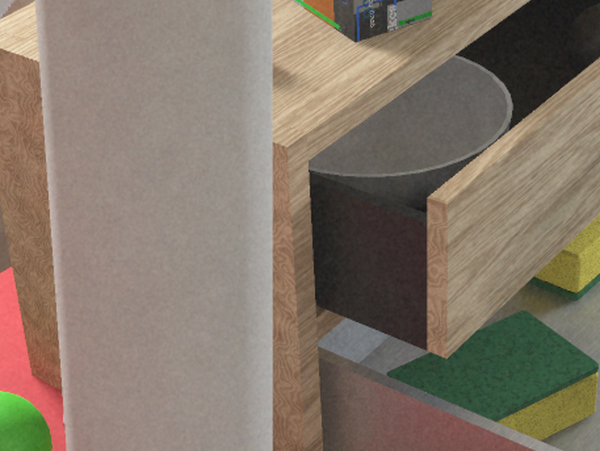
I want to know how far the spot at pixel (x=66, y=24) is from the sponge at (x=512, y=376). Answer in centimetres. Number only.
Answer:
49.3
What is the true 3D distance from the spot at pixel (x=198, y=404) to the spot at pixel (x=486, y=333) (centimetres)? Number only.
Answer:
43.4
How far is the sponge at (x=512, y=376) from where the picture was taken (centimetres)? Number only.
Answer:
92.1
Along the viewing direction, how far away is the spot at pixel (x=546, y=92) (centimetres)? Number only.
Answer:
104.7
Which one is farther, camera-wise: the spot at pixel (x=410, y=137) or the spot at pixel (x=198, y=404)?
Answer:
spot at pixel (x=410, y=137)
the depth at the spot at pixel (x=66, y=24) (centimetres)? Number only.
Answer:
49.8
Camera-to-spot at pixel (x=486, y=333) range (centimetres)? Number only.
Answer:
95.8
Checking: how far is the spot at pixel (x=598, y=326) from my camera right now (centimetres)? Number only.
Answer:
102.2
